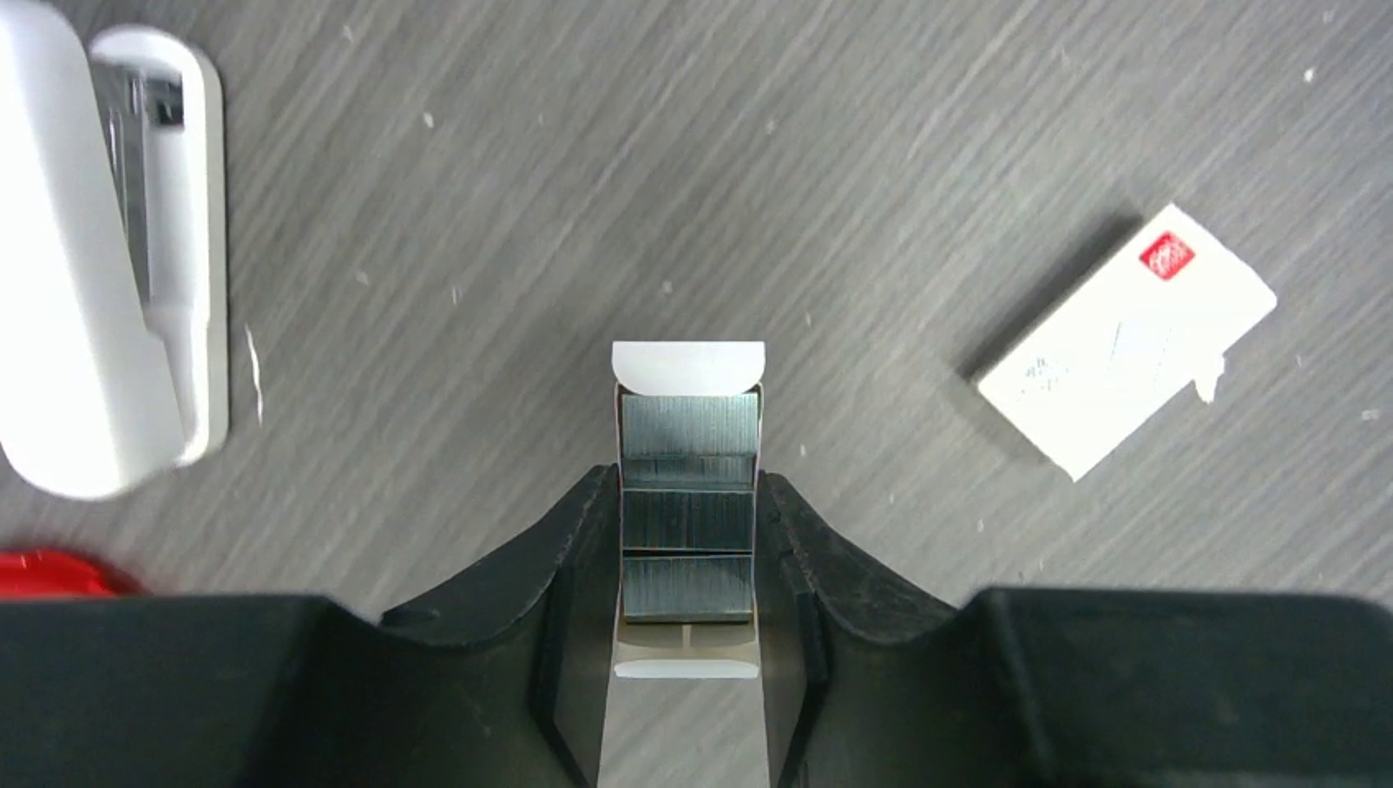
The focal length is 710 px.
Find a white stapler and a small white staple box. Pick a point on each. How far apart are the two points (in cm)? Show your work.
White stapler: at (114, 214), depth ~ 14.7 cm
Small white staple box: at (1134, 340), depth ~ 14.9 cm
Difference in the image plane ~ 21.6 cm
Depth difference = 14.9 - 14.7 = 0.2 cm
Straight-line distance = sqrt(difference in the image plane**2 + depth difference**2) = sqrt(21.6**2 + 0.2**2) = 21.6 cm
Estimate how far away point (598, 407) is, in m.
0.182
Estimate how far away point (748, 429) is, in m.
0.136
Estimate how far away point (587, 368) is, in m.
0.180
